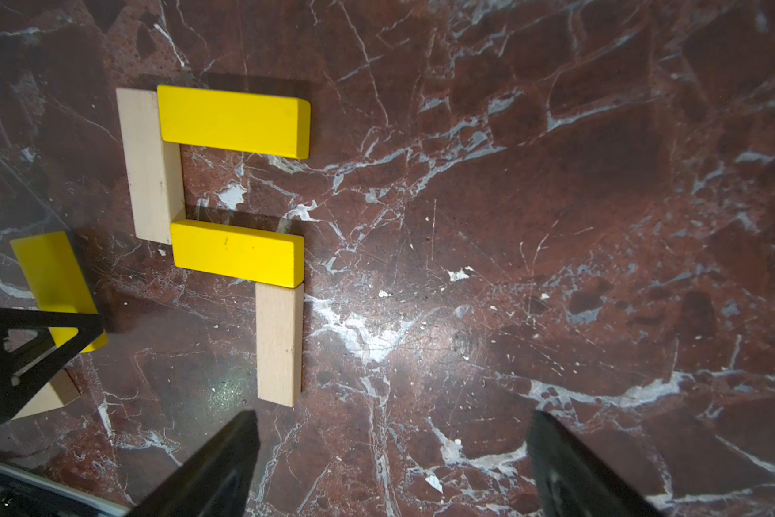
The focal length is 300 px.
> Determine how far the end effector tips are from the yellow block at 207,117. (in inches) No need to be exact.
7
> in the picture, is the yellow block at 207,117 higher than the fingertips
yes
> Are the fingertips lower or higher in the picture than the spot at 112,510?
higher
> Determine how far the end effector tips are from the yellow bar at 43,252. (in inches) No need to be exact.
12
